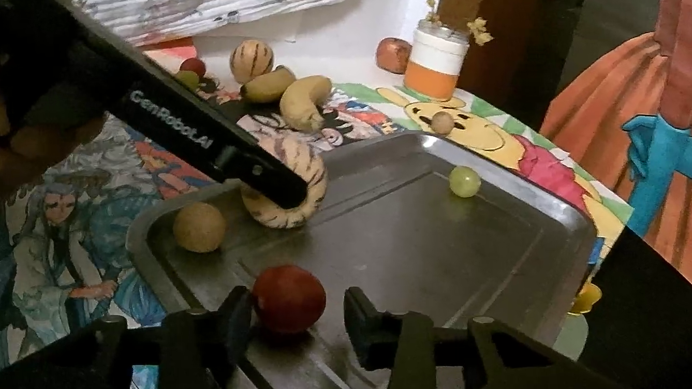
Q: For my lab report, what is the width of the tan round fruit at pixel (199, 228)?
a: 4.1 inches
b: 1.8 inches
c: 2.7 inches
d: 1.1 inches
A: d
Q: please estimate depth for the small red fruit at pixel (288, 295)
a: 9.0 inches
b: 5.6 inches
c: 14.4 inches
d: 23.1 inches
A: b
Q: How far apart are the small red fruit at pixel (288, 295) and the green grape at pixel (464, 181) in real space, point to point?
a: 7.9 inches
b: 30.9 inches
c: 4.0 inches
d: 15.7 inches
A: a
Q: Quick one: depth of the tan round fruit at pixel (199, 228)?
a: 13.3 inches
b: 7.8 inches
A: b
